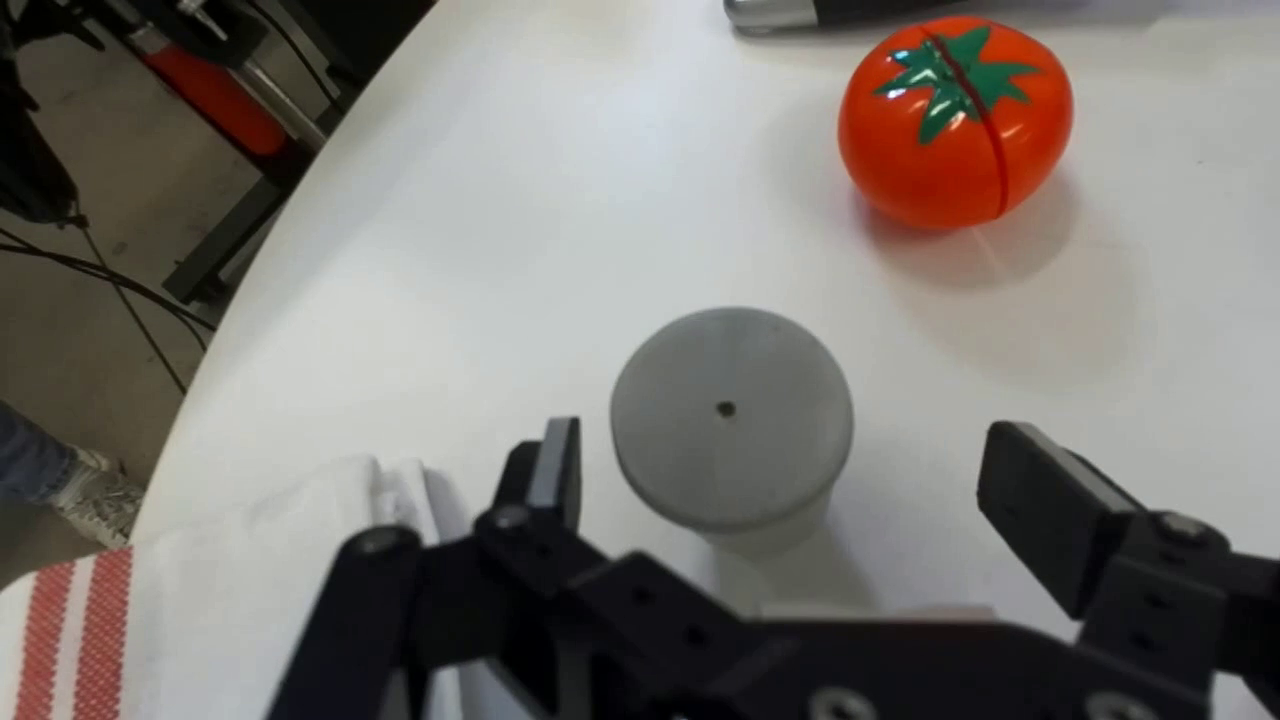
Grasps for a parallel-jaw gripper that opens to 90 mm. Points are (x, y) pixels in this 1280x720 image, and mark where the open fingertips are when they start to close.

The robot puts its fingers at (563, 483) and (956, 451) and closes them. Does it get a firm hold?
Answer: Yes

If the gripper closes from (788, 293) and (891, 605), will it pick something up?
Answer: Yes

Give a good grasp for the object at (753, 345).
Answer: [[614, 521], [887, 385]]

